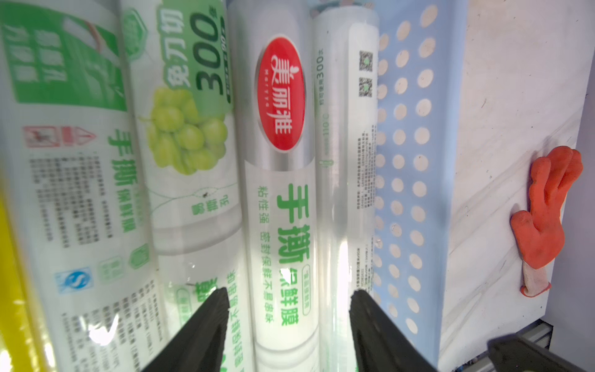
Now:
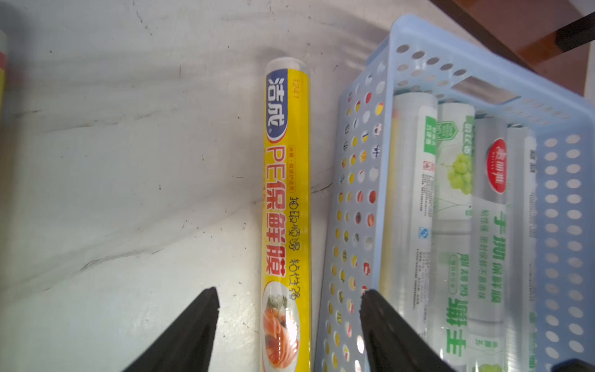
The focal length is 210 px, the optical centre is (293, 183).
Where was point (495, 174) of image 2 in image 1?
[275, 115]
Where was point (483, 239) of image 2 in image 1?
[264, 235]
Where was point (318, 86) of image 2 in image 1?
out of view
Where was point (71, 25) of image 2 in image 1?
out of view
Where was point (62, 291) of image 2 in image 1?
out of view
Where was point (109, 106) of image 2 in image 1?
out of view
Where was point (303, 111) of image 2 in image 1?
out of view
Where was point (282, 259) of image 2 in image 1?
out of view
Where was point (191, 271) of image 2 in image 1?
out of view
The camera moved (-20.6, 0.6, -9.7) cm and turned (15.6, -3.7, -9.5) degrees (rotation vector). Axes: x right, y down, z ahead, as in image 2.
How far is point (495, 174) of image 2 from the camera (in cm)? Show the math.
Same point in image 1: (275, 115)
Lens distortion: small
Without the rotation = (275, 115) rotated by (-15.6, 3.7, 9.5) degrees = (295, 173)
Disparity in x = 295 − 495 = -200 px
Pixels from centre = 295 − 293 = 2 px
Depth = (focal length × move right − pixels from centre × move ahead) / disparity = (210 × (-20.6) − 2 × (-9.7)) / (-200) = (-4326 − (-19.4)) / (-200) = -4306.6 / (-200) = 21.5 cm
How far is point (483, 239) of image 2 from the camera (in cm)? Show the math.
Same point in image 1: (264, 235)
Lens distortion: small
Without the rotation = (264, 235) rotated by (-15.6, 3.7, 9.5) degrees = (261, 296)
Disparity in x = 261 − 483 = -222 px
Pixels from centre = 261 − 293 = -32 px
Depth = (focal length × move right − pixels from centre × move ahead) / disparity = (210 × (-20.6) − (-32) × (-9.7)) / (-222) = (-4326 − 310.4) / (-222) = -4636.4 / (-222) = 20.9 cm
